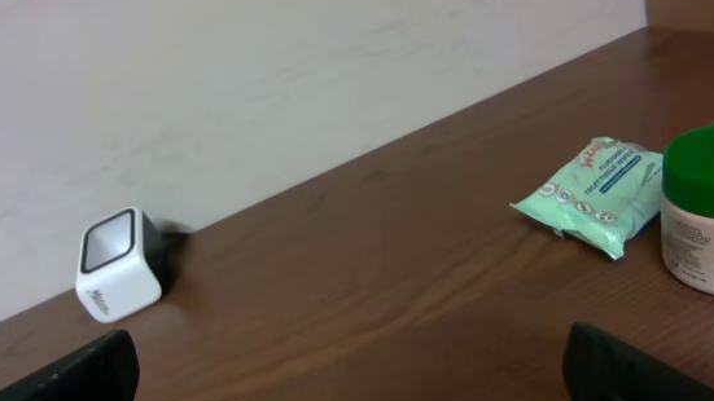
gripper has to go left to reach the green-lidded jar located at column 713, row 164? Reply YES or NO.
NO
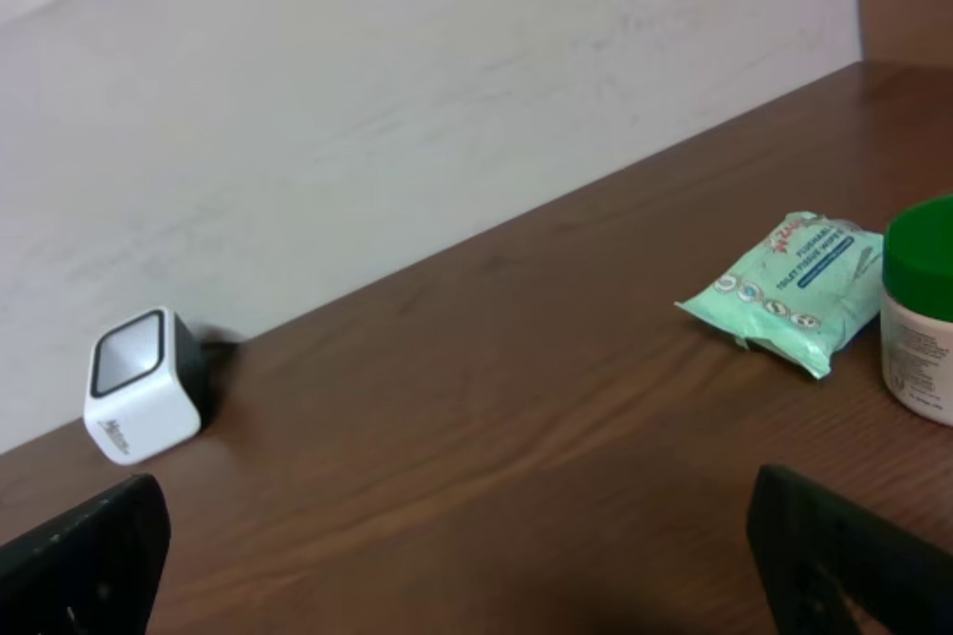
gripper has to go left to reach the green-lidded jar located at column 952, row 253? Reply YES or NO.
NO
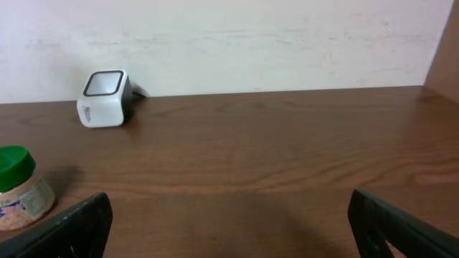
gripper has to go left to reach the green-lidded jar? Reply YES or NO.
YES
